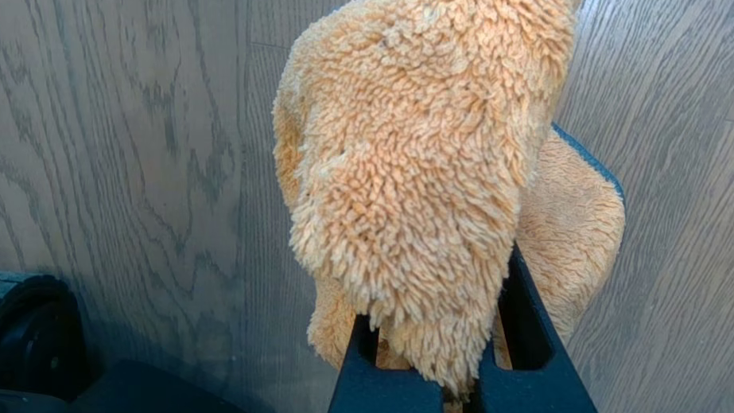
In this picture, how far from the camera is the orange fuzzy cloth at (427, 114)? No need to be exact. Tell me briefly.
The orange fuzzy cloth at (427, 114) sits about 0.09 metres away.
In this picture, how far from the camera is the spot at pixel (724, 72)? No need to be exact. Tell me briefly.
The spot at pixel (724, 72) sits about 0.38 metres away.
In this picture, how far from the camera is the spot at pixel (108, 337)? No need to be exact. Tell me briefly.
The spot at pixel (108, 337) sits about 0.53 metres away.
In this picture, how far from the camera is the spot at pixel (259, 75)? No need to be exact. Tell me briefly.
The spot at pixel (259, 75) sits about 0.41 metres away.
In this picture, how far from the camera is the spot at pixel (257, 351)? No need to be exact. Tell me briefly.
The spot at pixel (257, 351) sits about 0.52 metres away.
